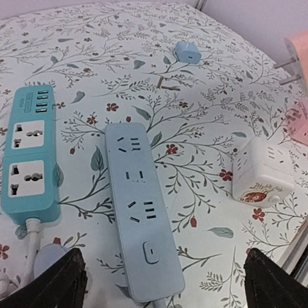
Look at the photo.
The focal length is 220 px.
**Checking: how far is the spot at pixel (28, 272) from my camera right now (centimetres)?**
14.4

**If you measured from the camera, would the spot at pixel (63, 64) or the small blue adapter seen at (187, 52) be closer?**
spot at pixel (63, 64)

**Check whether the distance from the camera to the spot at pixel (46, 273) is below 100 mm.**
yes

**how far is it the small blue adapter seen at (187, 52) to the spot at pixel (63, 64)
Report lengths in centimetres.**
22.3

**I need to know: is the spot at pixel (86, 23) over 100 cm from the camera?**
no

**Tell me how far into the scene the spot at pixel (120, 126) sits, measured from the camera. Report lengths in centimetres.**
22.8

